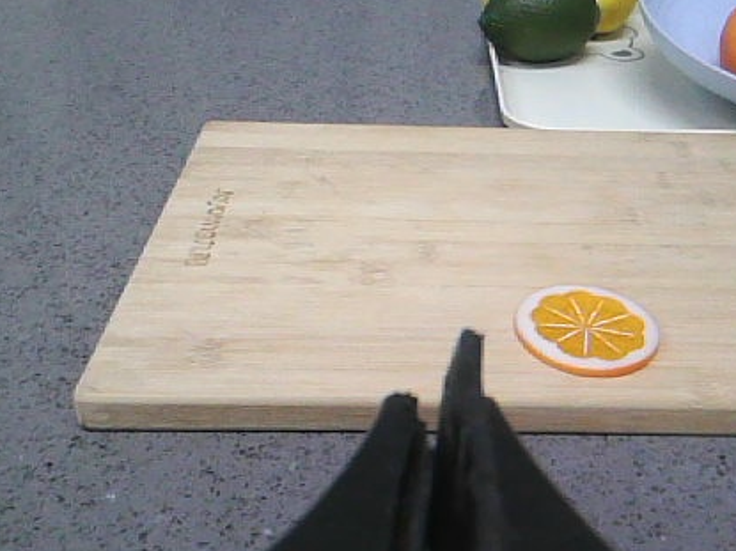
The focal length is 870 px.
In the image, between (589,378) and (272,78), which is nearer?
(589,378)

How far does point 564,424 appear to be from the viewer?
0.322 meters

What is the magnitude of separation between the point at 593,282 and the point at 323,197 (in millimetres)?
146

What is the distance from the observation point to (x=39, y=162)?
20.32 inches

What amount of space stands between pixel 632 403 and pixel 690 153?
0.731 ft

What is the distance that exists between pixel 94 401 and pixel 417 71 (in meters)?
0.389

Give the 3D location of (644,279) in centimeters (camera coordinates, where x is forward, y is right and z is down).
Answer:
(38.1, 12.4, 0.2)

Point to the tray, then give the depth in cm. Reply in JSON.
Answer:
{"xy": [589, 94], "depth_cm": 59.6}

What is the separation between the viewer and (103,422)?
0.331 meters

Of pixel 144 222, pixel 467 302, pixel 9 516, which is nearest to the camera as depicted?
pixel 9 516

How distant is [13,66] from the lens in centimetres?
63.8

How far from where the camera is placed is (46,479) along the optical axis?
0.315m

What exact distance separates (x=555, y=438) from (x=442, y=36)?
455 mm

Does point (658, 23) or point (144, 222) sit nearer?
point (144, 222)

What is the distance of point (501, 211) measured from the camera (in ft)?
1.418

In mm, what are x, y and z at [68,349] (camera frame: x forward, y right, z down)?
(374, -123, 31)

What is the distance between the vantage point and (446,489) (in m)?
0.113

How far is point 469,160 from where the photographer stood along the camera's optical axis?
478 mm
